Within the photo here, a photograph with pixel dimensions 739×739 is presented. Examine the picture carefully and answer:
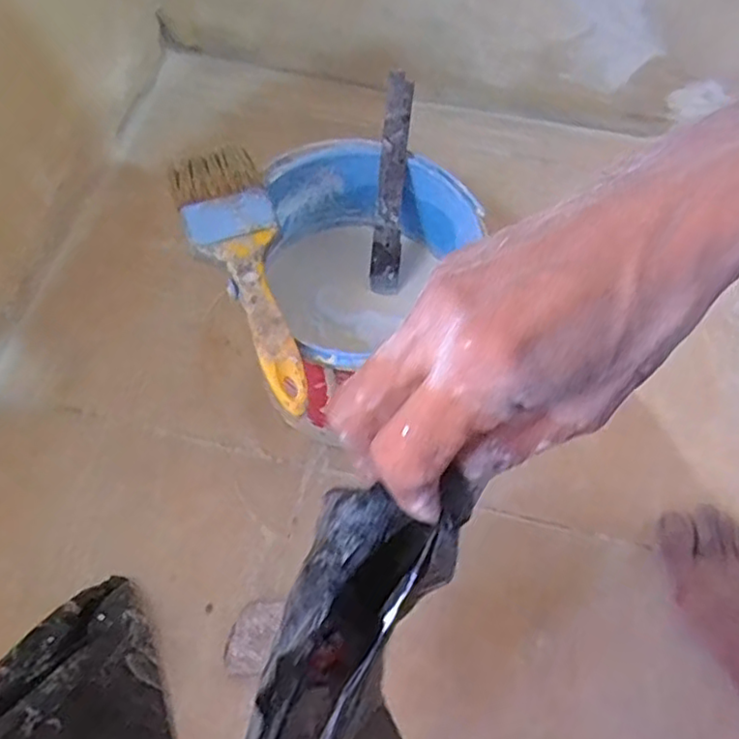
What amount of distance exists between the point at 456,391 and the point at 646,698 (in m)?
0.448

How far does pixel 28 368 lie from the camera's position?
0.604m

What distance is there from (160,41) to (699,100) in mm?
598

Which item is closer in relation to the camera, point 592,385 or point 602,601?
point 592,385

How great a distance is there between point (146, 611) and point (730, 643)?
0.449 metres

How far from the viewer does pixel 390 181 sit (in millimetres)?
508

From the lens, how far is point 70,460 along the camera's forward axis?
576 millimetres

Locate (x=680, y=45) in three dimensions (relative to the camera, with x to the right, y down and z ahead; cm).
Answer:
(36.8, -38.3, 78.5)

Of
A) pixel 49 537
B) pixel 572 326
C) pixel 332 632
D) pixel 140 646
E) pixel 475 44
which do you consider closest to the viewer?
pixel 572 326

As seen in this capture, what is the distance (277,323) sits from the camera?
0.420 metres

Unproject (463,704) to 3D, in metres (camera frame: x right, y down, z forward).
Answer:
(0.075, 0.267, 0.528)

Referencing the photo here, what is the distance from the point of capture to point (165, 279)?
663 millimetres

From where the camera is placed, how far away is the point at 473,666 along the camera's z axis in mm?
537

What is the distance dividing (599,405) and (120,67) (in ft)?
2.233

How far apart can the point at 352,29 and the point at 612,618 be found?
644mm

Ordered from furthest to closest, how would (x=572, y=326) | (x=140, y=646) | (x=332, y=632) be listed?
(x=140, y=646) > (x=332, y=632) > (x=572, y=326)

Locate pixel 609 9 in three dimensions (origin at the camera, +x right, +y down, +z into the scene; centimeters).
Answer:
(23.1, -34.6, 63.8)

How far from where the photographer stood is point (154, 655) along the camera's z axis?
0.512m

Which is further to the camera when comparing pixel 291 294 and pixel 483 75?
pixel 483 75

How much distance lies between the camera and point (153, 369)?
24.34 inches

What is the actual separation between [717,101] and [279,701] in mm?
731

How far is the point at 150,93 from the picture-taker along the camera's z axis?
2.449ft

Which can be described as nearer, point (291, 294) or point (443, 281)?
point (443, 281)
